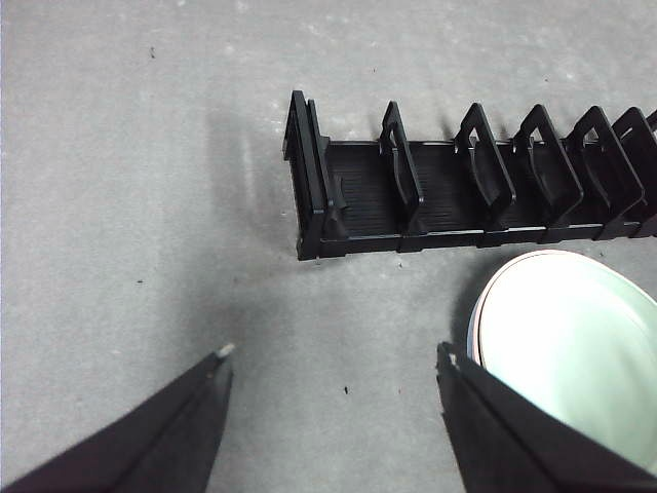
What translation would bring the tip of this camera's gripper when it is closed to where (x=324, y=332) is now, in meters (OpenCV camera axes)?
(-0.010, 0.039, 0.252)

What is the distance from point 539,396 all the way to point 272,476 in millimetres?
219

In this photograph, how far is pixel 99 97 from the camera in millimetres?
434

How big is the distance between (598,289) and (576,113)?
24.7 cm

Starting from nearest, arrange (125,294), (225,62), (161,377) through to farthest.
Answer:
(161,377), (125,294), (225,62)

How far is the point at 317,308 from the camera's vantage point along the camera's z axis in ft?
1.257

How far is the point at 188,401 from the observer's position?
92mm

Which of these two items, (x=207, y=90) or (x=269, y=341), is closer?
(x=269, y=341)

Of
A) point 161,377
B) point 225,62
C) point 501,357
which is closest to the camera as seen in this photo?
point 161,377

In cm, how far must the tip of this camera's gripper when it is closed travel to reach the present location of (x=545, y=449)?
5.8

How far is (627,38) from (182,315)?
0.697m

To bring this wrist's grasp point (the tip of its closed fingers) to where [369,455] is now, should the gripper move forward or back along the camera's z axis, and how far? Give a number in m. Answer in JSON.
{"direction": "forward", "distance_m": 0.217}

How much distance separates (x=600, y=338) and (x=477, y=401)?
1.258 feet

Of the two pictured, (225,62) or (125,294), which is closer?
(125,294)

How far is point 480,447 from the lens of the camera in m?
0.093

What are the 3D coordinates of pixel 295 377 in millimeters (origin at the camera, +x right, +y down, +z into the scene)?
(-31, 99, 354)

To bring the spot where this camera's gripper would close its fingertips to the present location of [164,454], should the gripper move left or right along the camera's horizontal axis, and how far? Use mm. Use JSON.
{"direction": "left", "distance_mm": 32}

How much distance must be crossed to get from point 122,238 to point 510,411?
0.356 m

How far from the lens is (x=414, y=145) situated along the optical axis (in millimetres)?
462

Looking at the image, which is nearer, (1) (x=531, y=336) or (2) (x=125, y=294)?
(2) (x=125, y=294)

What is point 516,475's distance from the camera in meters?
0.079

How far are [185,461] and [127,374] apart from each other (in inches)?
10.64

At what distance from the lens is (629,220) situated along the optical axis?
0.463 meters

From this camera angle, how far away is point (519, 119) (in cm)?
53.6

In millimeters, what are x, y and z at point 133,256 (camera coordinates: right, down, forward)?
(-161, 7, 372)

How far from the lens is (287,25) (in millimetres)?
530

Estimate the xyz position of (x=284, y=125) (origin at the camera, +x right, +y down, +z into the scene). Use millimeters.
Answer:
(-51, -121, 463)
